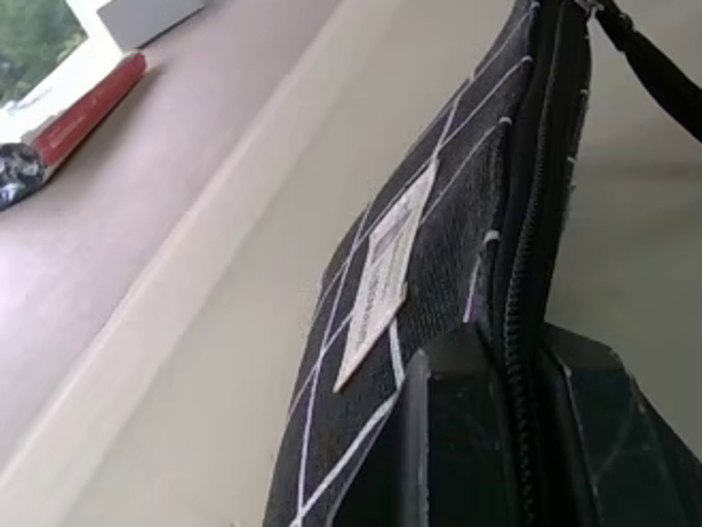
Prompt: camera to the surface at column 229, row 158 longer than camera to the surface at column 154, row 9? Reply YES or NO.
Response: NO

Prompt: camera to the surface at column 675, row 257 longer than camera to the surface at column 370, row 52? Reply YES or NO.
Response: NO

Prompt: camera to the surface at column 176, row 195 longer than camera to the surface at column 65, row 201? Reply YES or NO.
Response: NO

